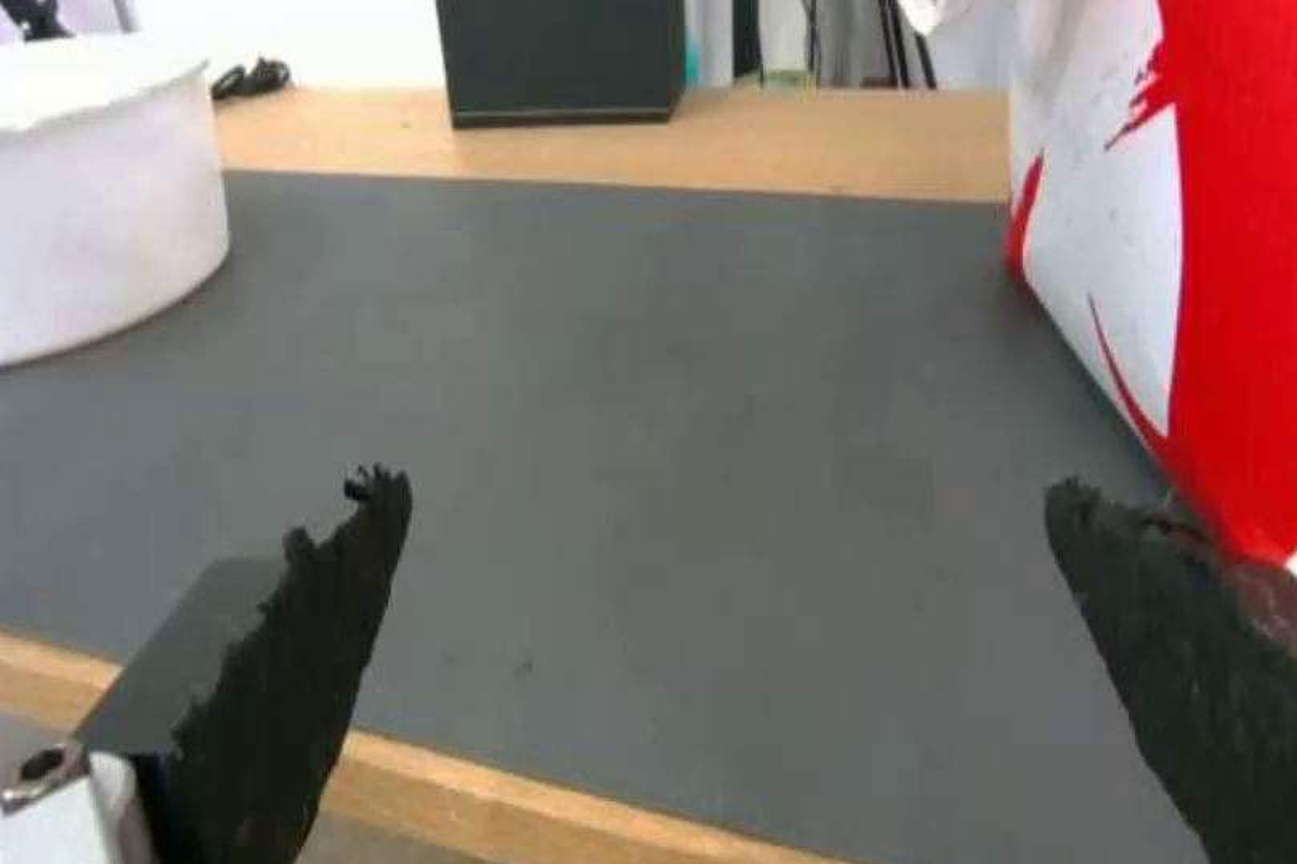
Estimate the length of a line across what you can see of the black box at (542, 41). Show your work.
Real span ≈ 20.9 cm
Edges: (443, 48), (683, 32)
Span in pixels = sqrt((683 - 443)^2 + (48 - 32)^2) = 241 px
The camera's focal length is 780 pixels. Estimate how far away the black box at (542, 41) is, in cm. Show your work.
Depth = focal length * real span / span in pixels = 780 * 20.9 / 241 = 67.6 cm
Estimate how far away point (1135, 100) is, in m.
0.254
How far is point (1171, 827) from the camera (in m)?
0.195
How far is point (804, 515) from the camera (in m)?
0.294
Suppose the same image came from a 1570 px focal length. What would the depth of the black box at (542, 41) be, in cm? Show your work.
Depth = focal length * real span / span in pixels = 1570 * 20.9 / 241 = 136.2 cm
